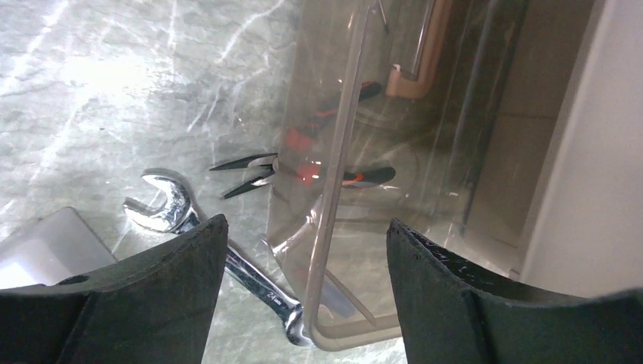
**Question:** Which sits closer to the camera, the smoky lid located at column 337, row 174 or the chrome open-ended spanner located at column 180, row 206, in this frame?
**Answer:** The smoky lid is closer.

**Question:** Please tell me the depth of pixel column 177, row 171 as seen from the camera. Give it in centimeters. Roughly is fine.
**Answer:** Its depth is about 25 centimeters.

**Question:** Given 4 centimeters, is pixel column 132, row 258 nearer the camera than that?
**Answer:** Nope

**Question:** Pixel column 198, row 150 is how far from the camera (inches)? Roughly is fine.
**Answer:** 10 inches, roughly.

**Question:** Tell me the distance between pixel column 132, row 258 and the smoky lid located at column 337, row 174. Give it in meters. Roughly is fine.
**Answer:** I'd say 0.10 meters.

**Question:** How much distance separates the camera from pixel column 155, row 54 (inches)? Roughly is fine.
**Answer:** About 9 inches.

